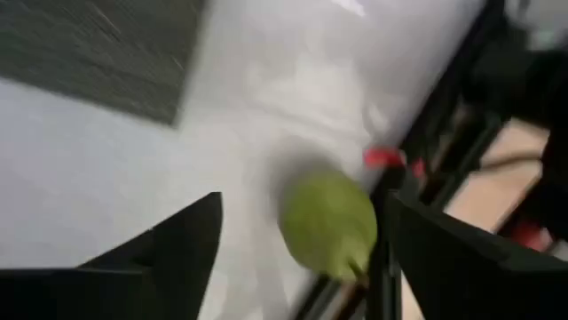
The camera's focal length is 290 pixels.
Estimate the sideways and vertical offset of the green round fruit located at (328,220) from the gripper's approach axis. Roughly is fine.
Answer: 2 cm to the right, then 5 cm down
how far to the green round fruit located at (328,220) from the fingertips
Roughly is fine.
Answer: approx. 9 cm
